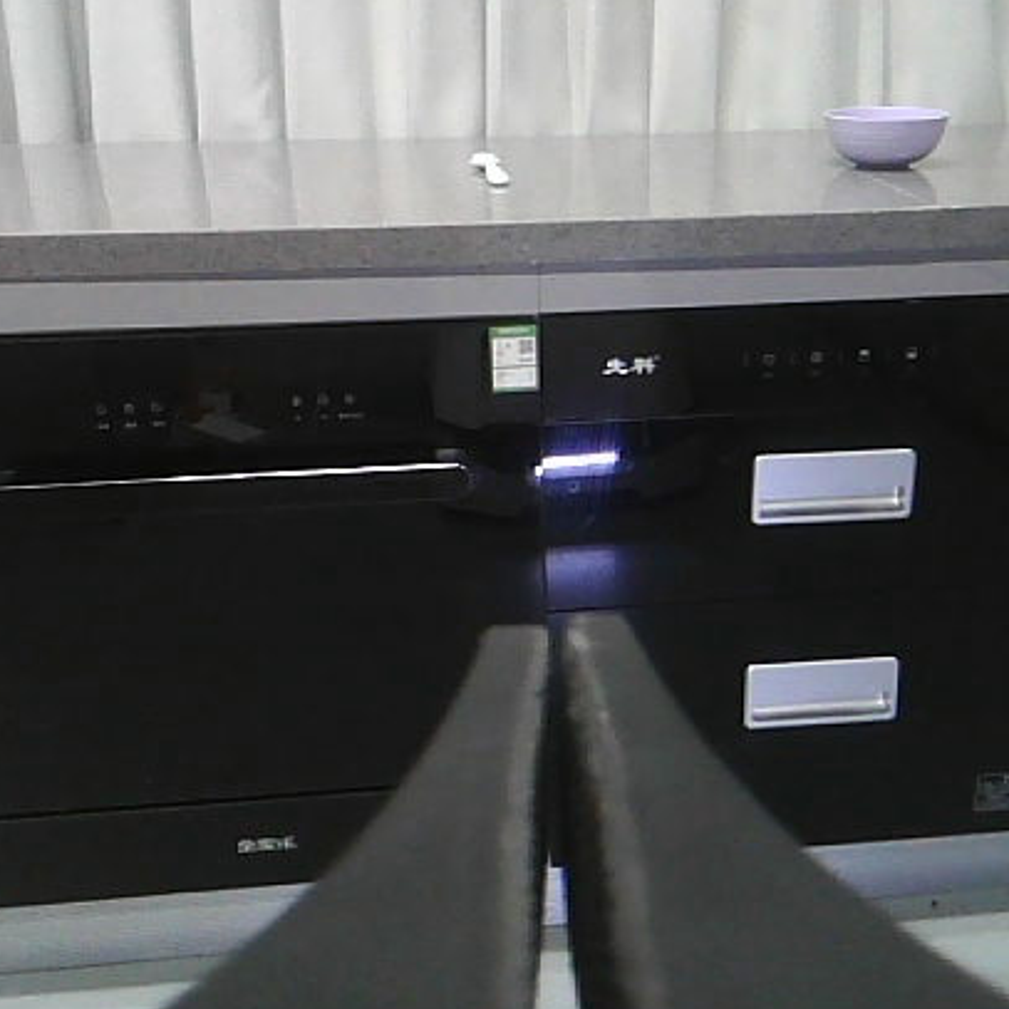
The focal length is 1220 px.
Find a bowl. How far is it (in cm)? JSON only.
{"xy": [881, 137], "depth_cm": 131.5}
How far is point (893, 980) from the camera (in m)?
0.064
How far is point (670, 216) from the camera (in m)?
1.119
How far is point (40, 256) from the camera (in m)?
1.068
